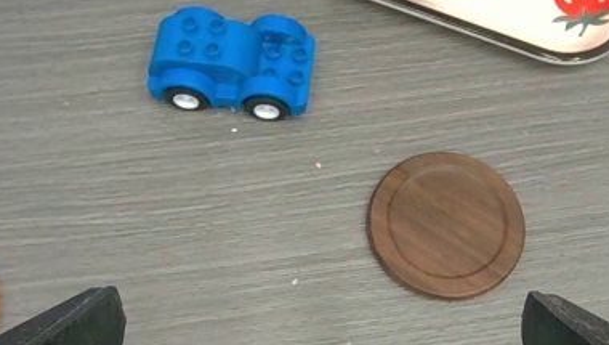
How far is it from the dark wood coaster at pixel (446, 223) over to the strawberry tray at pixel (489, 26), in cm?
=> approx 14.2 centimeters
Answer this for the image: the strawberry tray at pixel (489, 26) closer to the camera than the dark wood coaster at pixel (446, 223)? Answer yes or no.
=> no
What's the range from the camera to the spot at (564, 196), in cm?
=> 40.3 centimeters, roughly.
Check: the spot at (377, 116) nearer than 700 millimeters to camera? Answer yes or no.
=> yes
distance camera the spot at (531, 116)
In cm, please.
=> About 42.6 centimeters from the camera.
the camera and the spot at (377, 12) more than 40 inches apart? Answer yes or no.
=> no
